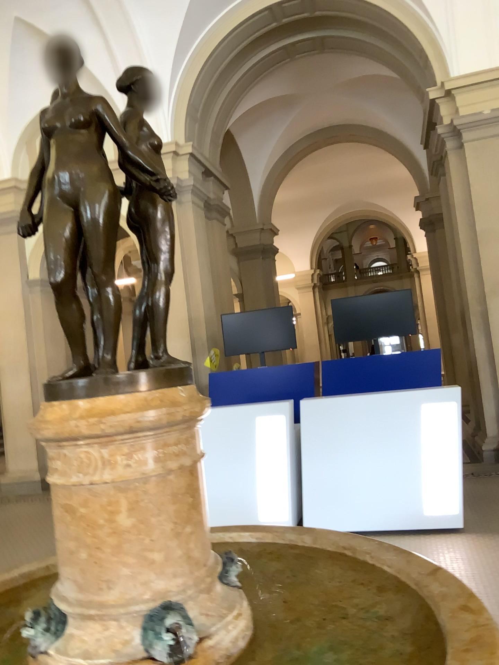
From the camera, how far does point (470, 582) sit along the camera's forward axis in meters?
3.50

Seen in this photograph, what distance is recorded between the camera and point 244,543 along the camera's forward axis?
7.96 ft

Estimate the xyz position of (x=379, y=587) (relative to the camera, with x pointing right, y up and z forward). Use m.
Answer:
(0.45, -0.89, 1.92)

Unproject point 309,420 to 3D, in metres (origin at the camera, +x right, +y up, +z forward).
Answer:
(0.50, -0.77, 4.75)

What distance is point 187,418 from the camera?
5.19 ft

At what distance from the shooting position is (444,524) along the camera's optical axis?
4508 millimetres

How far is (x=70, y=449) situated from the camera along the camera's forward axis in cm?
149

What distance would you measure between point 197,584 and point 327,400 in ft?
10.7

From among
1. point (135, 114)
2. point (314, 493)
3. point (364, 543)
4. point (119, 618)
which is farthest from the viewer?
point (314, 493)

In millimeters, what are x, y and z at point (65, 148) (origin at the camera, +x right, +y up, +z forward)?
(-513, 505, 1536)

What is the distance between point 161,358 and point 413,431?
335 centimetres

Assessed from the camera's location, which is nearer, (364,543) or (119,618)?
(119,618)

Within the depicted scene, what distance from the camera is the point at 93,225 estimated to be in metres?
1.51

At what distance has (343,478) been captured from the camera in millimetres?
4691

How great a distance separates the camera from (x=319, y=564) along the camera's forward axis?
217 cm

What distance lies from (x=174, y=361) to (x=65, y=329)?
328 millimetres

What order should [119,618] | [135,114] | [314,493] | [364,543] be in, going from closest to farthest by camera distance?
[119,618] < [135,114] < [364,543] < [314,493]

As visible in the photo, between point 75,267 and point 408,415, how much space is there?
362cm

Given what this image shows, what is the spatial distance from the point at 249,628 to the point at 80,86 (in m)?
1.63

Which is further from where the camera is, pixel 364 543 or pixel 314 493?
pixel 314 493

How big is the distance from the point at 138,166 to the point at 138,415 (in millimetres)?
725

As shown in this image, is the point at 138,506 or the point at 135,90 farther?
the point at 135,90

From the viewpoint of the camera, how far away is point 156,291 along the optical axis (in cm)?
173
